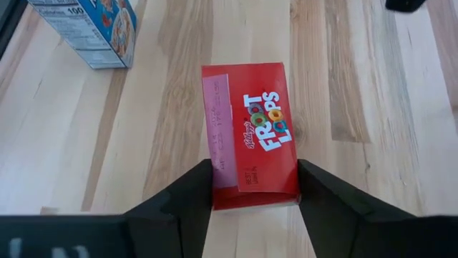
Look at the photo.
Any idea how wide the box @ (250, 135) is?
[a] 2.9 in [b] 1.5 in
b
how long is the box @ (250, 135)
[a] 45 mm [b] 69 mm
b
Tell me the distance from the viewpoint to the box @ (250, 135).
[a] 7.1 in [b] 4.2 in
b
